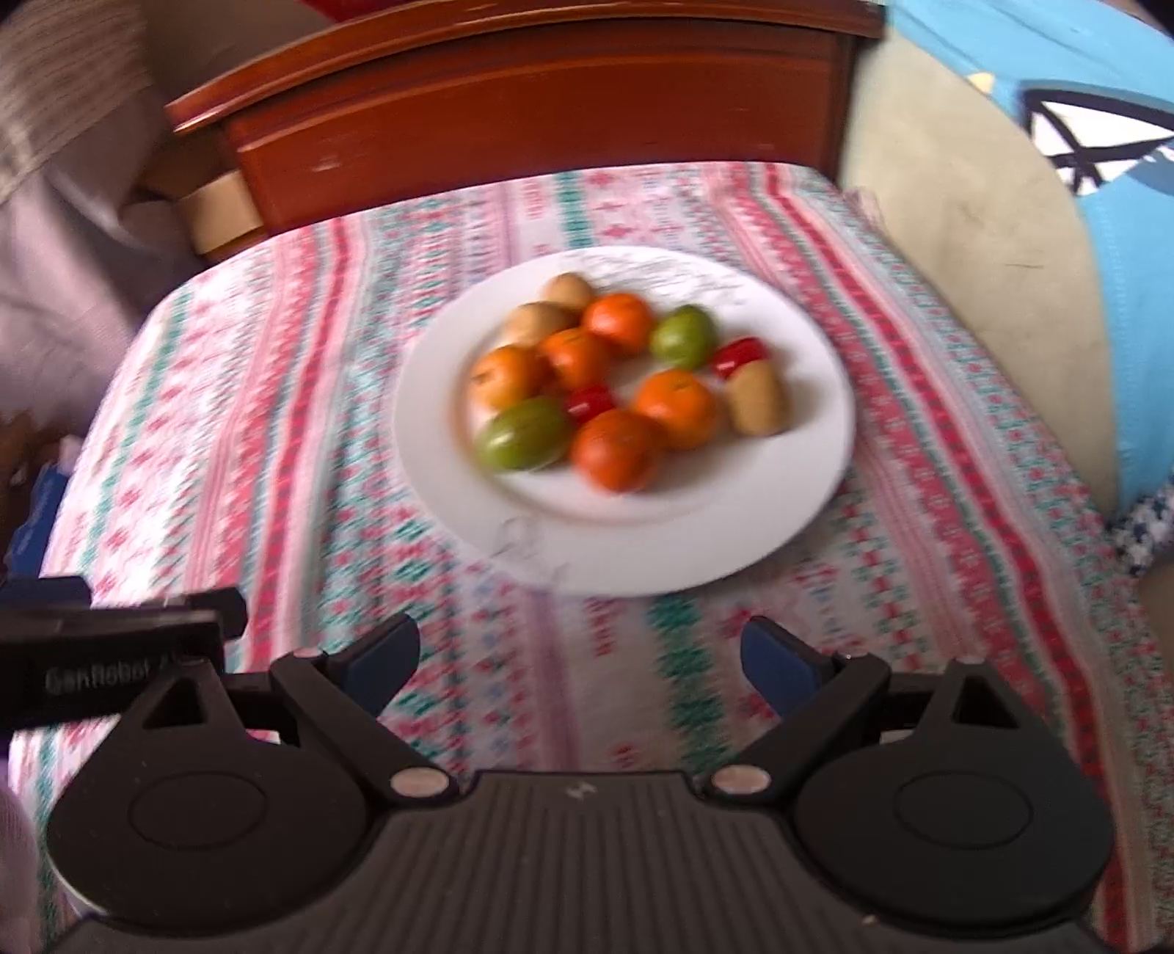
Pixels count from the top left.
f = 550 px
When passing the small red tomato located at (739, 352) over to the green fruit located at (532, 432), does the object travel leftward in the photo?
yes
A slot cut to match the width of the white plate located at (723, 505) is used for the green fruit located at (532, 432). Is the slot too wide or too narrow for it?
too wide
When packing a bag, which of the green fruit located at (532, 432) or the white plate located at (723, 505) is the less bulky item to fit in?
the green fruit
